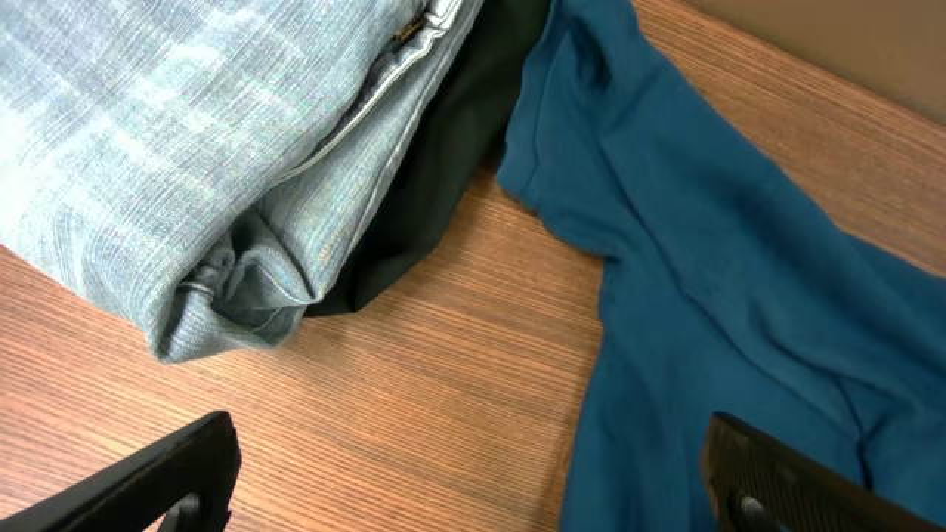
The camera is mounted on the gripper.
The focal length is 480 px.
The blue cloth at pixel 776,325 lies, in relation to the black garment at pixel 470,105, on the right side of it in the image.
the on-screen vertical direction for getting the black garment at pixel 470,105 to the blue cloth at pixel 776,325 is down
